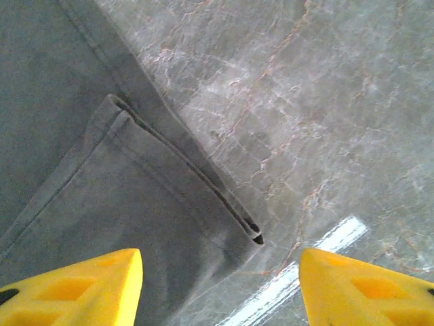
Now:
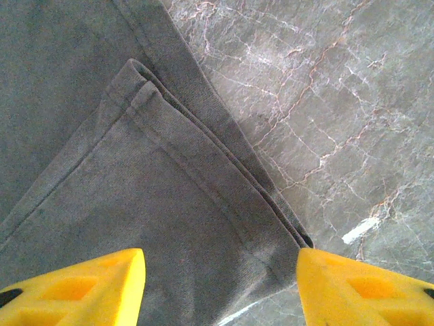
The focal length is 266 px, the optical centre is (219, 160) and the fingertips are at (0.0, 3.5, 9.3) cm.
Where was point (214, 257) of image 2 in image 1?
[181, 246]
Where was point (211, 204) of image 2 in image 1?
[177, 204]
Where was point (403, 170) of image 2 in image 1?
[324, 167]
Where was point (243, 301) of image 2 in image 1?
[207, 282]
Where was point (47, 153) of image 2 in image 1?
[44, 171]
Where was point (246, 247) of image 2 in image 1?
[205, 235]
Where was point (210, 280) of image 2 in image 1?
[179, 265]
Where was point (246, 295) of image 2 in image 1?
[209, 276]
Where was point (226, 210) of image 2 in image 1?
[188, 207]
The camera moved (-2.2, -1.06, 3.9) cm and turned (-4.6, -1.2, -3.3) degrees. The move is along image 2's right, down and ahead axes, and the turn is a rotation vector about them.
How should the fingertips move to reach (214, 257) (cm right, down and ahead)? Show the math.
Same point in image 1: (181, 246)
Lens distortion: small
With the camera's turn undone = (181, 246) rotated by (4.6, 1.2, 3.3) degrees = (183, 221)
Disparity in y = 221 − 257 = -36 px
Pixels from centre = 221 − 160 = 61 px
Depth = (focal length × move down − pixels from centre × move ahead) ÷ disparity = (266 × (-1.06) − 61 × 3.9) ÷ (-36) = (-281.96 − 237.9) ÷ (-36) = -519.86 ÷ (-36) = 14.4 cm
Right of the camera = (x − centre x) × depth ÷ focal length = (214 − 219) × 14.4 ÷ 266 = -0.3 cm
Down from the camera = (y − centre y) × depth ÷ focal length = (257 − 160) × 14.4 ÷ 266 = 5.3 cm
From the fingertips = (right, down, depth) − fingertips = (-0.3, 5.3, 14.4) − (0.0, 3.5, 9.3) = (-0.3, 1.8, 5.1) cm
Between the fingers? no
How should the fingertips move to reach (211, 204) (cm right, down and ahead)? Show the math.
Same point in image 1: (177, 204)
Lens distortion: small
With the camera's turn undone = (177, 204) rotated by (4.6, 1.2, 3.3) degrees = (181, 180)
Disparity in x = 181 − 211 = -30 px
Pixels from centre = 181 − 219 = -38 px
Depth = (focal length × move right − pixels from centre × move ahead) ÷ disparity = (266 × (-2.2) − (-38) × 3.9) ÷ (-30) = (-585.2 − (-148.2)) ÷ (-30) = -437 ÷ (-30) = 14.6 cm
Right of the camera = (x − centre x) × depth ÷ focal length = (211 − 219) × 14.6 ÷ 266 = -0.4 cm
Down from the camera = (y − centre y) × depth ÷ focal length = (204 − 160) × 14.6 ÷ 266 = 2.4 cm
From the fingertips = (right, down, depth) − fingertips = (-0.4, 2.4, 14.6) − (0.0, 3.5, 9.3) = (-0.4, -1.1, 5.3) cm
Between the fingers? no
